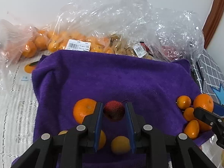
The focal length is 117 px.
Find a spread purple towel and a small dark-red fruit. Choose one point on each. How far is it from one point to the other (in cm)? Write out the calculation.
Spread purple towel: at (115, 81), depth ≈ 23.8 cm
Small dark-red fruit: at (113, 110), depth ≈ 11.5 cm
Difference across the image ≈ 2.5 cm
Depth difference = 23.8 - 11.5 = 12.3 cm
Straight-line distance = √(difference across the image² + depth difference²) = √(2.5² + 12.3²) = 12.6 cm
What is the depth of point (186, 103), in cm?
20.7
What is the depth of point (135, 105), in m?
0.205
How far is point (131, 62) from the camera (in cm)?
26.0
